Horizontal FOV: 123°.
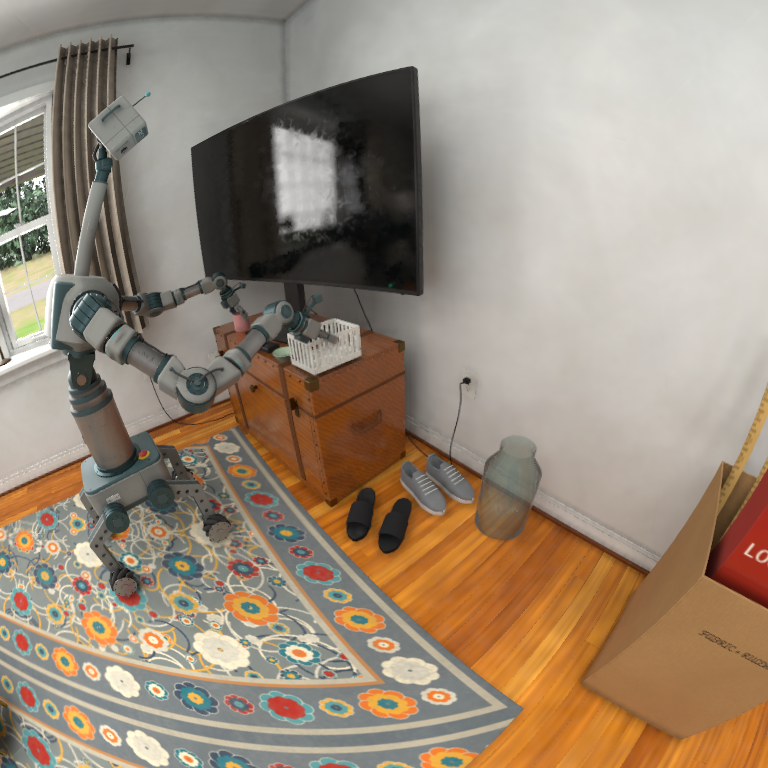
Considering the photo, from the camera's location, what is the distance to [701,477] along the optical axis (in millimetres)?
731

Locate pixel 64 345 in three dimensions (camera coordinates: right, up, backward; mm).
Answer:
(-895, 108, -717)

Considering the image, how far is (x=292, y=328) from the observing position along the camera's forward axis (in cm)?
98.3

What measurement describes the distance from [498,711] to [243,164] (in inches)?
81.36

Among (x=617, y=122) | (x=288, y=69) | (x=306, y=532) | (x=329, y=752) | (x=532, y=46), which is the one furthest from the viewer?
(x=288, y=69)

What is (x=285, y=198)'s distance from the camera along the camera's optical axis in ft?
3.859

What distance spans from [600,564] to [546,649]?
0.400m

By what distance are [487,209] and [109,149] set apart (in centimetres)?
117.9

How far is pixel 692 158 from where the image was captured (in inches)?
19.89

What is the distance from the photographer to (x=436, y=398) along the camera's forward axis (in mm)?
1565

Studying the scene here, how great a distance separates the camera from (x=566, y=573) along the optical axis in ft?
3.304

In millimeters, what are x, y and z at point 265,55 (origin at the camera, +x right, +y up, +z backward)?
(-706, 1956, -1409)

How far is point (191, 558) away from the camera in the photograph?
110.0 cm

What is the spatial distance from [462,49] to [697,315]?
1.101 metres

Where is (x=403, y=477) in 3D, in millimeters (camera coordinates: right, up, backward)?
(80, -386, -1441)

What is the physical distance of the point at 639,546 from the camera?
943 mm

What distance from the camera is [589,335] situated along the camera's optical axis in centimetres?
92.9

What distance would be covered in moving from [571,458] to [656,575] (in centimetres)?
50.9

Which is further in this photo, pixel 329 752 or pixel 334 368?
pixel 334 368

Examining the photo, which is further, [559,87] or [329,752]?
[559,87]

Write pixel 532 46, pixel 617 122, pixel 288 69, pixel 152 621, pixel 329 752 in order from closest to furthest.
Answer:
pixel 329 752, pixel 617 122, pixel 532 46, pixel 152 621, pixel 288 69

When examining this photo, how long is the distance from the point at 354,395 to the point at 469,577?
2.458 ft

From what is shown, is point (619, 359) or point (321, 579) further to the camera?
point (321, 579)
